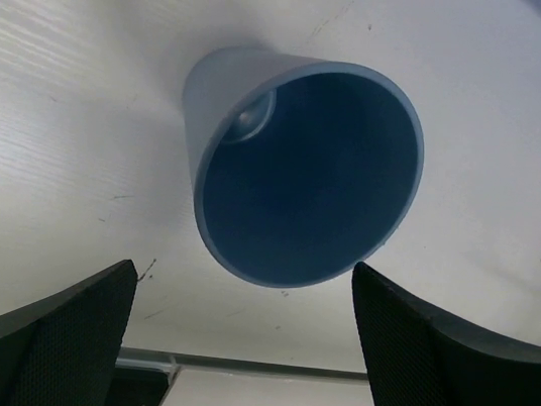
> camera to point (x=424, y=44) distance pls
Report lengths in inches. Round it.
11 inches
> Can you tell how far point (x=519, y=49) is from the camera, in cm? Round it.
30 centimeters
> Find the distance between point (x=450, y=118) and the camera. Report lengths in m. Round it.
0.31 meters
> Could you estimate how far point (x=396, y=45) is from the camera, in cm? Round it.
27 centimeters
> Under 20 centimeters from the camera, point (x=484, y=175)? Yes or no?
No
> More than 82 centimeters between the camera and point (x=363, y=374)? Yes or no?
No
